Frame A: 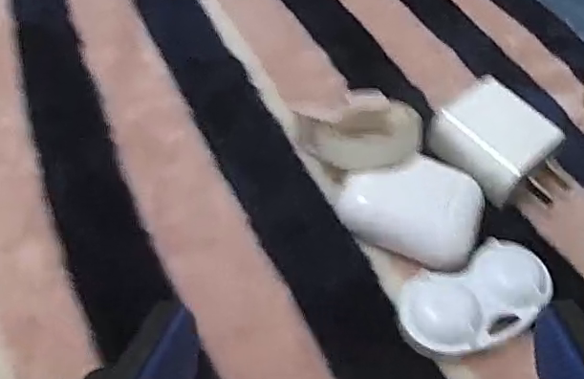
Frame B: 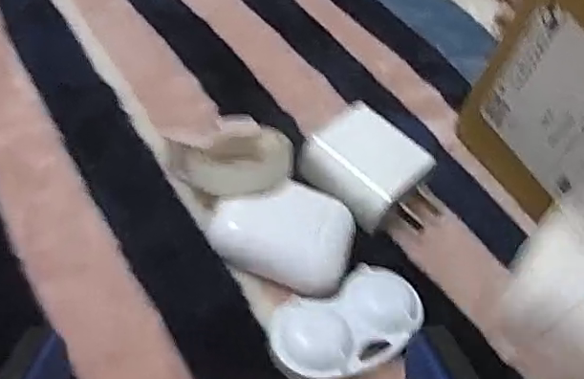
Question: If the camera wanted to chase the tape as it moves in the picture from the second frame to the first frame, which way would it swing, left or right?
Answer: right

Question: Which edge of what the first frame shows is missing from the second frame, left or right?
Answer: left

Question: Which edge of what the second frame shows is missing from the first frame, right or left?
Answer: right

